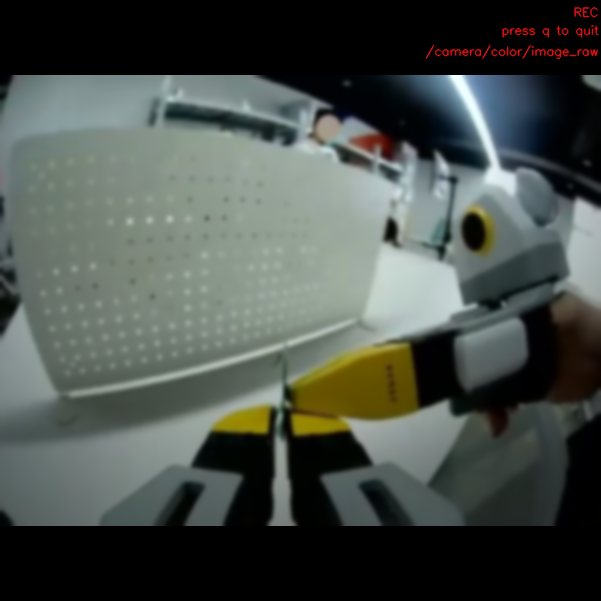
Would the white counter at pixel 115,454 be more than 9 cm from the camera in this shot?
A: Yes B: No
A
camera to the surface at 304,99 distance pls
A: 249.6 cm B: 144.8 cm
A
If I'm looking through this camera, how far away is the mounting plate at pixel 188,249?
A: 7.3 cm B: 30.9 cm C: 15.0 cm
B
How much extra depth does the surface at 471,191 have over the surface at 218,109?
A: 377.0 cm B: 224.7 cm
B
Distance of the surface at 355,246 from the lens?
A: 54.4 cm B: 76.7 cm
A
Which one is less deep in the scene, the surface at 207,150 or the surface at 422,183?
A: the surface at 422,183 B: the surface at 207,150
B
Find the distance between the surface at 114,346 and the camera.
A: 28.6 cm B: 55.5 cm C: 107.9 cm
A
